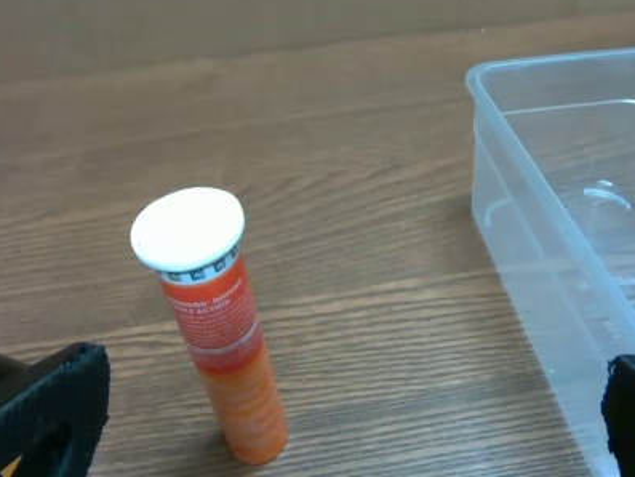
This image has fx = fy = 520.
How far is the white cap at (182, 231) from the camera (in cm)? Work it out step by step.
Real size ~ 3.3 cm
Edges: (132, 248), (242, 211)
Size in pixels = sqrt((242 - 132)**2 + (248 - 211)**2) = 116 px
Depth = focal length * real size / size in pixels = 520 * 3.3 / 116 = 14.8 cm
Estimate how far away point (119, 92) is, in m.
0.528
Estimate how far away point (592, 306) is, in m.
0.197
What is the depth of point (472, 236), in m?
0.340
